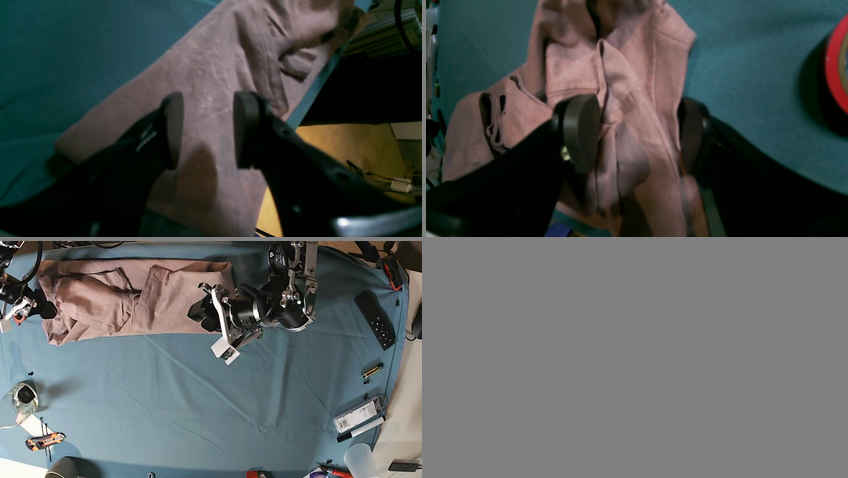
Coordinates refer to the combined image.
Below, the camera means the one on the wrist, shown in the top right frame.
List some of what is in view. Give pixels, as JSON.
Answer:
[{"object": "red-rimmed round roll", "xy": [840, 69]}]

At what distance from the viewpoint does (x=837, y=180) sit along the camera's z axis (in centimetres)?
8.0

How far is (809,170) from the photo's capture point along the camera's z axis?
85 millimetres
